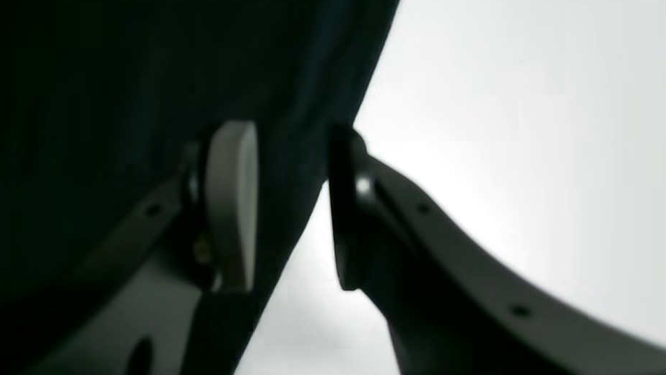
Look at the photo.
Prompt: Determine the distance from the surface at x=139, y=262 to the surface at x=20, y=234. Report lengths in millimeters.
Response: 202

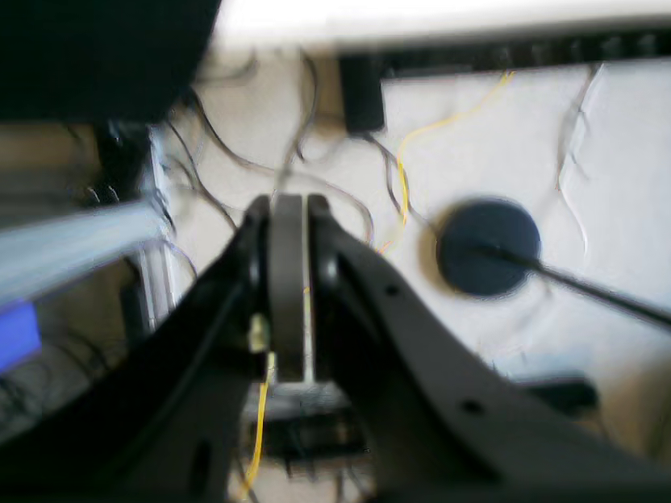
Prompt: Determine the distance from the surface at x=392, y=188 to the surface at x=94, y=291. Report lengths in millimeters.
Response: 629

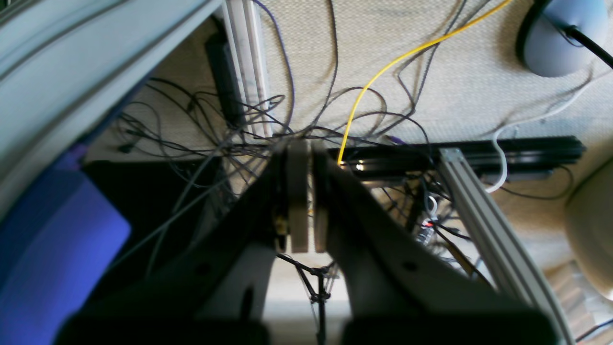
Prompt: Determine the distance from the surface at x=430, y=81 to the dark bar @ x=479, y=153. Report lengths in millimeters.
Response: 271

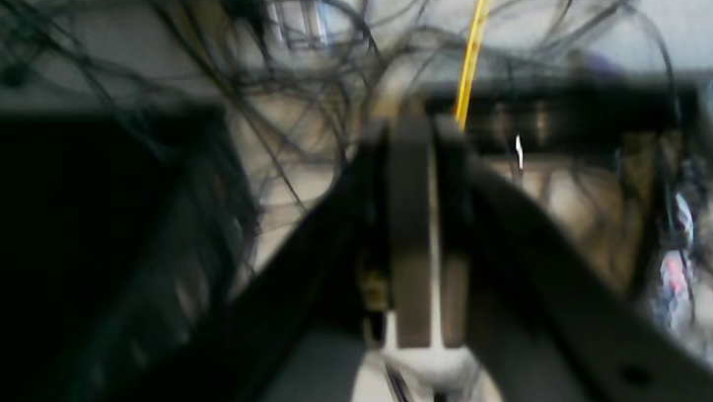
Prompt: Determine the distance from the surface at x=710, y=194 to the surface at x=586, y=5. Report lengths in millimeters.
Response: 315

